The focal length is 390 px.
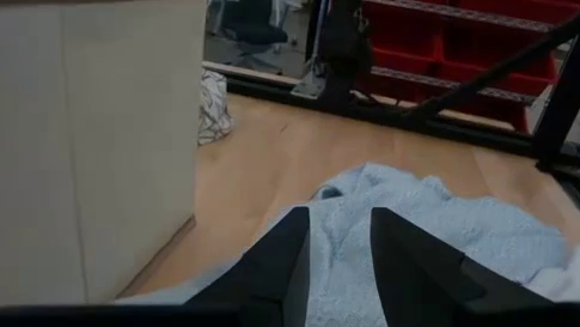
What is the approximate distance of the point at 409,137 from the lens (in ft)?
2.16

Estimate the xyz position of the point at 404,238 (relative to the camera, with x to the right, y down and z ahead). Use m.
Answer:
(0.025, 0.017, 0.084)

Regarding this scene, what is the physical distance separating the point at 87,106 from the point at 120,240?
0.09 metres

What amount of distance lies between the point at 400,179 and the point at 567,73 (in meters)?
0.42

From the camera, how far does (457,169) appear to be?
0.56m

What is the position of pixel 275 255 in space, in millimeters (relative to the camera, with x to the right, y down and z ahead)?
(-3, 18, 76)

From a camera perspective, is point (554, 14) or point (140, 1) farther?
point (554, 14)

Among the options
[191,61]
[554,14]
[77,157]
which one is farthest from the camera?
[554,14]

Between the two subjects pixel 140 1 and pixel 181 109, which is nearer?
pixel 140 1

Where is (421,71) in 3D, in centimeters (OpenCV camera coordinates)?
(60.9, -42.5, 175.4)

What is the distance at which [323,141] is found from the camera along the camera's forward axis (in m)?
0.59

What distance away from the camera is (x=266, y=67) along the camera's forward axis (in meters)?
3.23

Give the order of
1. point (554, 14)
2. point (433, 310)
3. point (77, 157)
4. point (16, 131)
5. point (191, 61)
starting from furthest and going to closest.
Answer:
point (554, 14) > point (191, 61) > point (77, 157) > point (16, 131) > point (433, 310)

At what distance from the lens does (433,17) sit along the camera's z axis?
1751 mm

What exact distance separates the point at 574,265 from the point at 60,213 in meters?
0.29

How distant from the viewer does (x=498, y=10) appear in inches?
63.10

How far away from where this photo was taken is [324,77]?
71.0 centimetres

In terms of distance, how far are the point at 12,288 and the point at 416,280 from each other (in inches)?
6.94

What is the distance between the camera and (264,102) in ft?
2.37

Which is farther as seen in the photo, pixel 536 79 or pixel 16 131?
pixel 536 79

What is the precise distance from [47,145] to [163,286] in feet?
0.54

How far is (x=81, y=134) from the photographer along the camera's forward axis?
188mm

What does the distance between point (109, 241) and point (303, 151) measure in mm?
349
